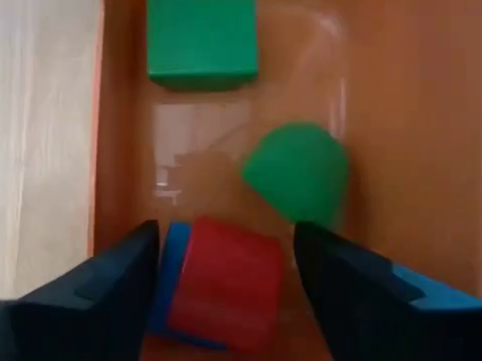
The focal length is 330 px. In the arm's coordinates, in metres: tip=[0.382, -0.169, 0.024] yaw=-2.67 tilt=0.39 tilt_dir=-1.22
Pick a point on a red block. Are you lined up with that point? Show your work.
Red block: at (226, 284)
Where the gripper would land: (226, 240)
Gap right in the picture: about -0.001 m
Gap up in the picture: about -0.012 m
Picture right, in the arm's axes = (cos(yaw), sin(yaw)) = (cos(-2.67), sin(-2.67)) = (-0.891, -0.454)
Picture up, in the arm's axes = (-sin(yaw), cos(yaw)) = (0.454, -0.891)
Move = gap right * picture right + gap up * picture up = -0.001 * (-0.891, -0.454) + (-0.012) * (0.454, -0.891) = (-0.005, 0.011) m
New position = tip + move = (0.382, -0.169) + (-0.005, 0.011) = (0.377, -0.158) m
Length of the move = sqrt((-0.005)^2 + 0.011^2) = 0.012 m
Lined up (within 0.02 m)? 0.012 < 0.02, so yes
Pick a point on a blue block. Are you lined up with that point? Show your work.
Blue block: at (175, 271)
Where the gripper would land: (226, 240)
Gap right in the picture: about -0.017 m
Gap up in the picture: about -0.009 m
Picture right, in the arm's axes = (cos(yaw), sin(yaw)) = (cos(-2.67), sin(-2.67)) = (-0.891, -0.454)
Picture up, in the arm's axes = (-sin(yaw), cos(yaw)) = (0.454, -0.891)
Move = gap right * picture right + gap up * picture up = -0.017 * (-0.891, -0.454) + (-0.009) * (0.454, -0.891) = (0.011, 0.016) m
New position = tip + move = (0.382, -0.169) + (0.011, 0.016) = (0.393, -0.153) m
Length of the move = sqrt(0.011^2 + 0.016^2) = 0.019 m
Lined up (within 0.02 m)? 0.019 < 0.02, so yes
